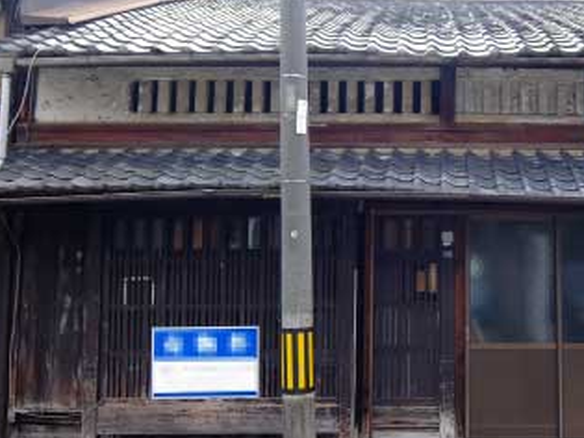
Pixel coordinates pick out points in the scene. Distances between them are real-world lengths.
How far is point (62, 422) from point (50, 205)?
2616 mm

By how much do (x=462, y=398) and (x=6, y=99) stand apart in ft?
21.6

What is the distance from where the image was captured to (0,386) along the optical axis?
9727 mm

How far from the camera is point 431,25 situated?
11133 mm

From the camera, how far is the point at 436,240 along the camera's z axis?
899cm

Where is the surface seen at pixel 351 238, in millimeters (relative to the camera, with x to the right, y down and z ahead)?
(684, 228, 8661)

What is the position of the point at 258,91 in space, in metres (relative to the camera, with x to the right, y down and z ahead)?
(-0.41, -1.61, 9.58)

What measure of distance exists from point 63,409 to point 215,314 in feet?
7.26

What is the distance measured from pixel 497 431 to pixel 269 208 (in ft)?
12.6

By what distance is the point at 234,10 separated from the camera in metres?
13.0

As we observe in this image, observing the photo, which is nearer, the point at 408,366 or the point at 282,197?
the point at 282,197

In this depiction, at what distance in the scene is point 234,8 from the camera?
13.2 m

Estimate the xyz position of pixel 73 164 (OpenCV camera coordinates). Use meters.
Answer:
(-2.49, -0.65, 9.38)

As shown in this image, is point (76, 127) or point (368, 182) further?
point (76, 127)

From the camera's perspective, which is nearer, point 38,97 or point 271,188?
point 271,188

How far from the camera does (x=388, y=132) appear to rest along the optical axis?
362 inches

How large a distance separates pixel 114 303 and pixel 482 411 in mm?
4548

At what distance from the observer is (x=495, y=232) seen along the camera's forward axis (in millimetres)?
8930

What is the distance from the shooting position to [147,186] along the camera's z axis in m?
8.35

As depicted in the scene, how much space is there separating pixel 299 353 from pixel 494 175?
302cm

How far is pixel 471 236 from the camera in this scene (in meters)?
8.97
